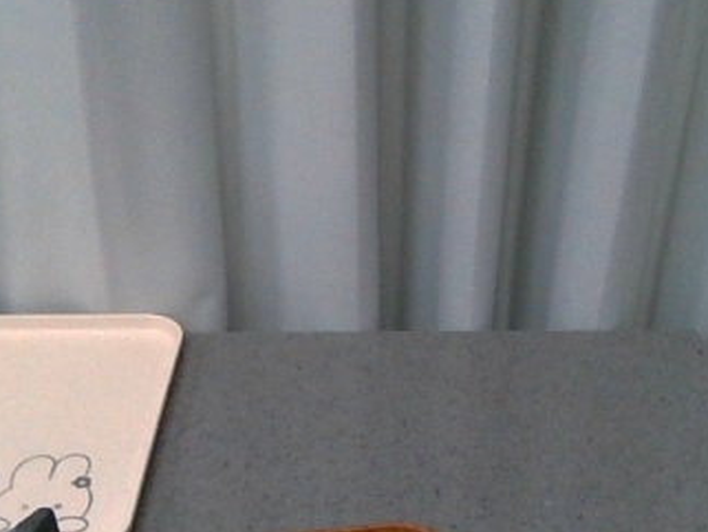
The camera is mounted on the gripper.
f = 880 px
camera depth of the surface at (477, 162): 65.5 cm
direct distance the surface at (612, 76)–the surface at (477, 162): 11.0 cm
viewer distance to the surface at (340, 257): 68.3 cm
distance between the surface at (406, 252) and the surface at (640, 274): 19.0 cm
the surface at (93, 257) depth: 67.5 cm
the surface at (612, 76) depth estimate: 63.4 cm
